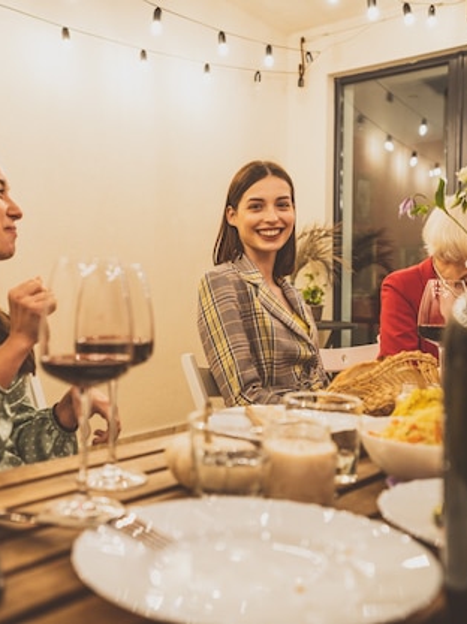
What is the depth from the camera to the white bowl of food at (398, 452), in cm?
91.3
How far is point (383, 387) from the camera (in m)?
1.503
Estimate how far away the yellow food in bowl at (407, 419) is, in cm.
95.1
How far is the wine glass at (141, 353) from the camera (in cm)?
87.5
